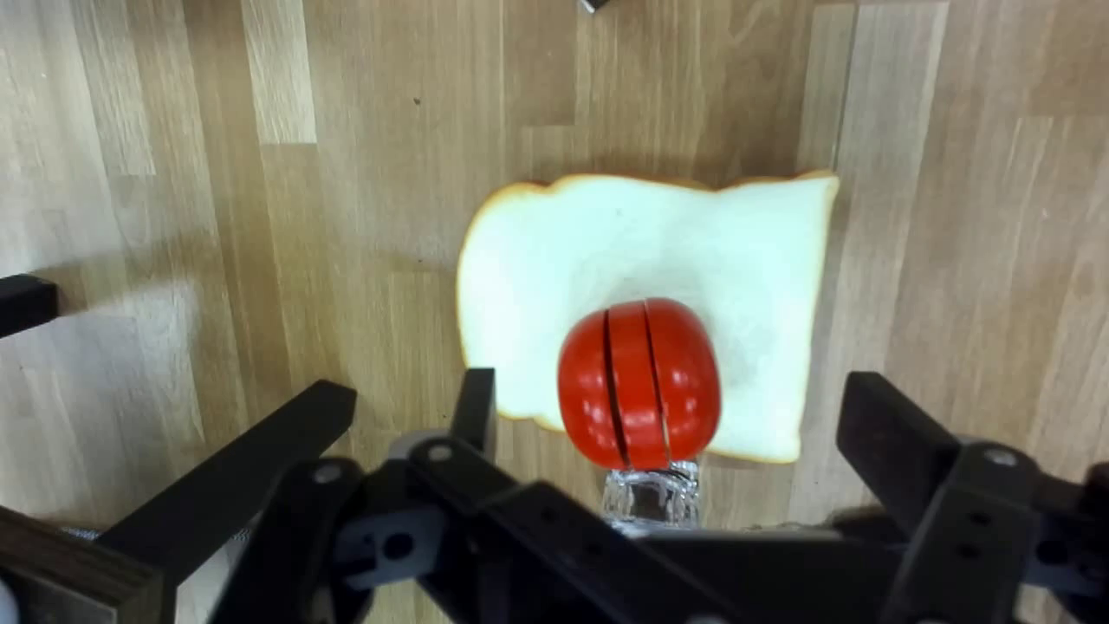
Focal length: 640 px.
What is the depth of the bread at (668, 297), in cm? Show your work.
True size ≈ 12.5 cm
Endpoints: (458, 267), (813, 319)
Size in the image = √((813 - 458)² + (319 - 267)²) = 359 px
Depth = focal length × true size / size in the image = 640 × 12.5 / 359 = 22.3 cm
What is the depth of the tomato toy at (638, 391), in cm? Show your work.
True size ≈ 4.9 cm
Endpoints: (625, 302), (651, 469)
Size in the image = √((651 - 625)² + (469 - 302)²) = 169 px
Depth = focal length × true size / size in the image = 640 × 4.9 / 169 = 18.6 cm
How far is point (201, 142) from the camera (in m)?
0.27
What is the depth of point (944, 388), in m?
0.24
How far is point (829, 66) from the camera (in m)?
0.21
